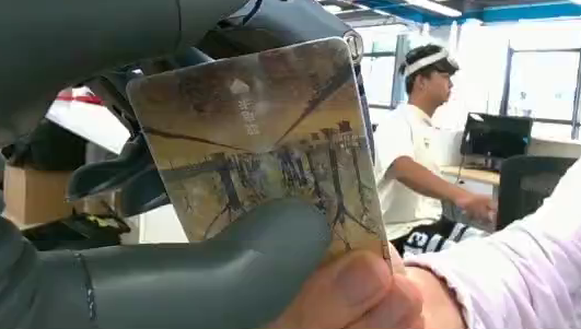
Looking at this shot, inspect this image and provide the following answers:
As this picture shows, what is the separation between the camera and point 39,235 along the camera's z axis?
0.861 metres

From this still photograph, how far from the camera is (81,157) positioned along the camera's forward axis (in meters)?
1.097

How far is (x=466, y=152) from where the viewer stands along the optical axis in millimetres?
3143

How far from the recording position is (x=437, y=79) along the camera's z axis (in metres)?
1.862
